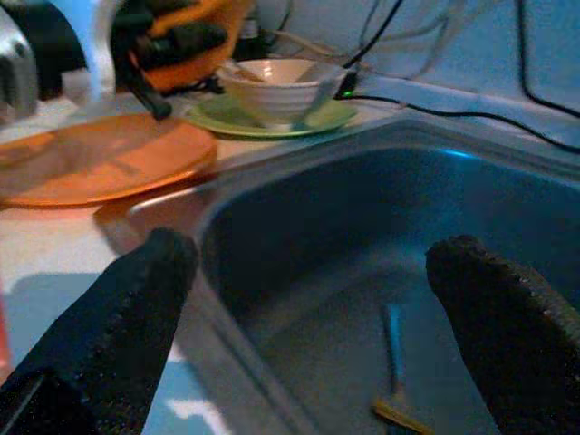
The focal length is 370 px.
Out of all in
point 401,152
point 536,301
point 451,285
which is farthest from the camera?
point 401,152

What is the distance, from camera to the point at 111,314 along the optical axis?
0.062 meters

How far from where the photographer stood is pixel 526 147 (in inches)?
16.24

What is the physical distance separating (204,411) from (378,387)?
0.830ft

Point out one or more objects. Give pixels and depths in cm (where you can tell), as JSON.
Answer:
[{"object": "green plate", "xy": [213, 117], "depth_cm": 48.7}, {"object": "thin utensil", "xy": [392, 345], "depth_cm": 39.1}, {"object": "white bowl", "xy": [272, 85]}]

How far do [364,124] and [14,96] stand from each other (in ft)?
1.261

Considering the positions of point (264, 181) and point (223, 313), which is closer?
point (223, 313)

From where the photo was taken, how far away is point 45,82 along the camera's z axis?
0.204 m

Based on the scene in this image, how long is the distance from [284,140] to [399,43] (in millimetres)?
254

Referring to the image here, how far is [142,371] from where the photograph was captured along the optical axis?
7.0 cm

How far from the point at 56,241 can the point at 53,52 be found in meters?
0.129

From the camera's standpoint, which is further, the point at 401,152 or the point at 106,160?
the point at 401,152

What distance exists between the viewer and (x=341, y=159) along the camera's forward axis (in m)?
0.402

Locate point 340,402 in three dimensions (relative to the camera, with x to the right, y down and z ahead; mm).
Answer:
(48, 183, 345)

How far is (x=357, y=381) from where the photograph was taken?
0.361 m

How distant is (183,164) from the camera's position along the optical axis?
341 mm

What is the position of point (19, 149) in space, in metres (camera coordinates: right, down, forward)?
(-0.275, -0.063, 0.366)

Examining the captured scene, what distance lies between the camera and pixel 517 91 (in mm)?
438
